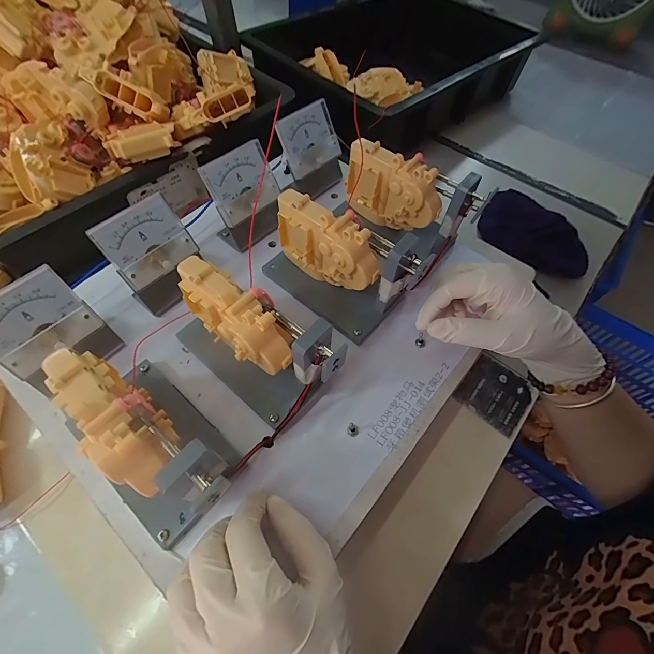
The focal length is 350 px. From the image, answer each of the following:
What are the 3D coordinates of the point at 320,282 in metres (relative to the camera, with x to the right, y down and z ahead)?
(-0.006, -0.041, 0.324)

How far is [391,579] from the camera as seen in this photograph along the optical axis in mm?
277

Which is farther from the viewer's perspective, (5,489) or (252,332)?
(5,489)

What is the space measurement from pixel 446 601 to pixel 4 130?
692mm

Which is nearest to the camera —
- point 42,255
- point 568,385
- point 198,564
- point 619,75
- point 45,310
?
point 198,564

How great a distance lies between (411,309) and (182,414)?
0.213 m

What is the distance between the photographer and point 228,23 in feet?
1.645

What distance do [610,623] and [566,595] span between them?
6.0cm

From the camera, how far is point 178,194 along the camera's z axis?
439mm

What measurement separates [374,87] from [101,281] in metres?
0.457

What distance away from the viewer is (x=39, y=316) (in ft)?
0.808

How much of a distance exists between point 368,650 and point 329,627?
10.7cm

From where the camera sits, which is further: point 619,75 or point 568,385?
point 619,75

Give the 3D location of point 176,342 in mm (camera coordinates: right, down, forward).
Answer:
(-130, 13, 299)

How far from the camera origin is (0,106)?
14.57 inches

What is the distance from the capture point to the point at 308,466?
0.253 m

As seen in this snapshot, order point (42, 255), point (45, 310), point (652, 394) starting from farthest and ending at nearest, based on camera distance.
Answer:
point (652, 394) > point (42, 255) > point (45, 310)

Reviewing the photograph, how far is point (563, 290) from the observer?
43.4 cm

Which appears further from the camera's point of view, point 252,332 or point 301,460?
point 301,460

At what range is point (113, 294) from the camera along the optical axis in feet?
1.062

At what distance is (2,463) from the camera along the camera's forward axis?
0.305 meters

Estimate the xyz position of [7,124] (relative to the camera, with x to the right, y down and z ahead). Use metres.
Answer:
(-0.341, -0.216, 0.372)

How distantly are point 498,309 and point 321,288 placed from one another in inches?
5.87
